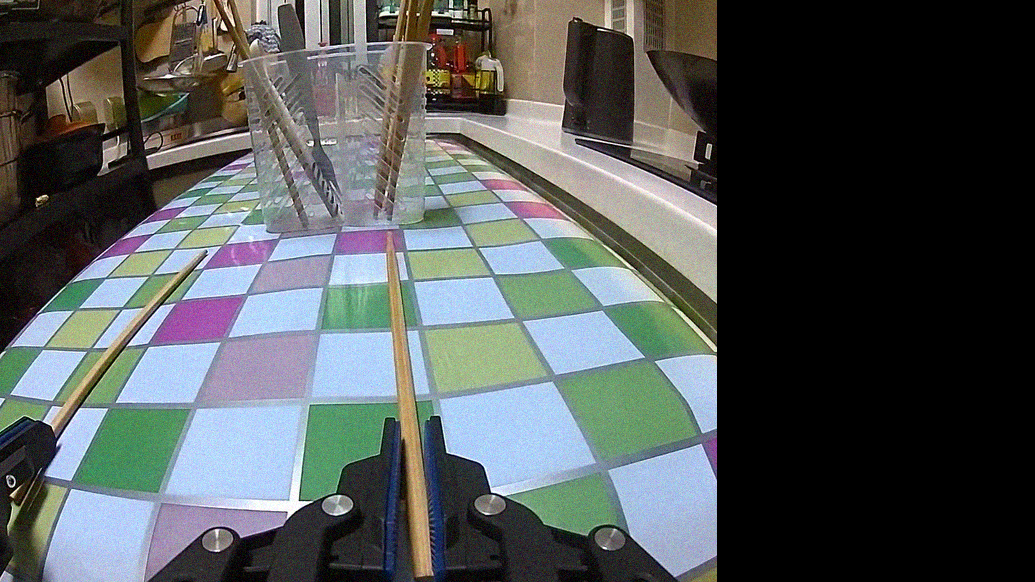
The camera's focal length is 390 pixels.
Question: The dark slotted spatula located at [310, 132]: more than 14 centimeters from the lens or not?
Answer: Yes

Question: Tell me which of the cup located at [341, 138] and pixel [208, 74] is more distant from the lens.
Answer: Pixel [208, 74] lies farther out.

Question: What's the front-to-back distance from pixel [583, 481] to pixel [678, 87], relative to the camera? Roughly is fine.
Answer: Pixel [678, 87] is farther by 23 centimeters.

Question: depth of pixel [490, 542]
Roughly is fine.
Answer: Maybe 6 centimeters.

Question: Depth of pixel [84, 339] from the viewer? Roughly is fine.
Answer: It's about 21 centimeters away.

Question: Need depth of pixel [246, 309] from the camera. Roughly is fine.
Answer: It's about 22 centimeters away.

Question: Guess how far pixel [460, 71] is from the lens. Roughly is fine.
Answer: I'd say 116 centimeters.

